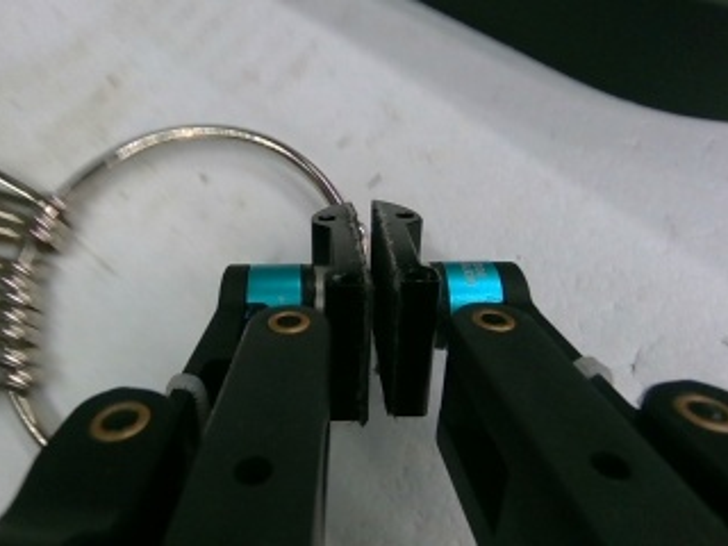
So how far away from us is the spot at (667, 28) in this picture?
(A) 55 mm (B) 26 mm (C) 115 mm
C
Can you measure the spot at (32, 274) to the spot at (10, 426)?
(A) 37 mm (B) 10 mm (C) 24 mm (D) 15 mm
A
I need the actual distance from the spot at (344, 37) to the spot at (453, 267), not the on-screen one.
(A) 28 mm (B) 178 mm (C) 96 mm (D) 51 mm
C
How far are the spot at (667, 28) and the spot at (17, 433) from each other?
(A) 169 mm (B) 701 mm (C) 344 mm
A
